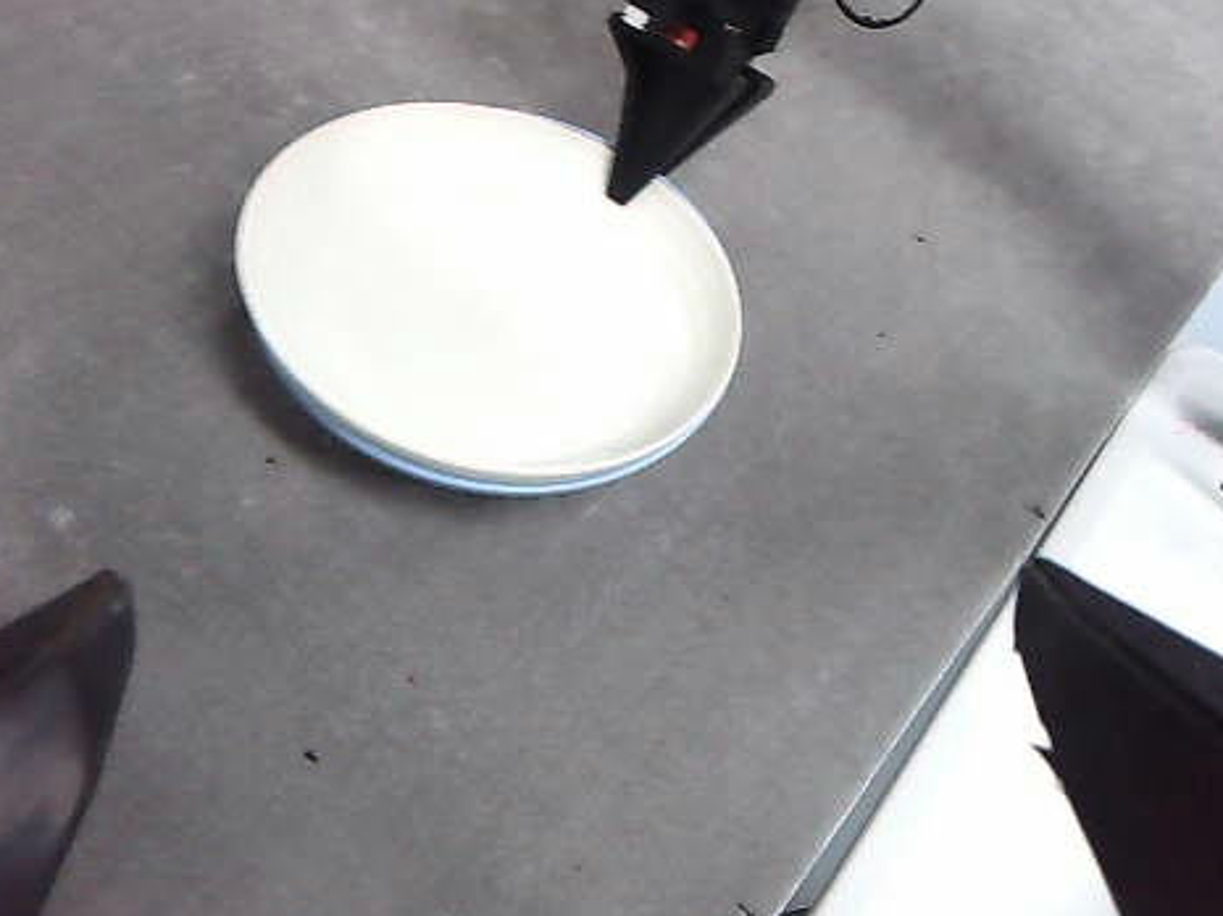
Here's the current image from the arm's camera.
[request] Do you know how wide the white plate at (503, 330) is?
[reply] Probably around 0.213 metres.
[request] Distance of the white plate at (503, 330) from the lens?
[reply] Roughly 0.518 metres from the viewpoint.
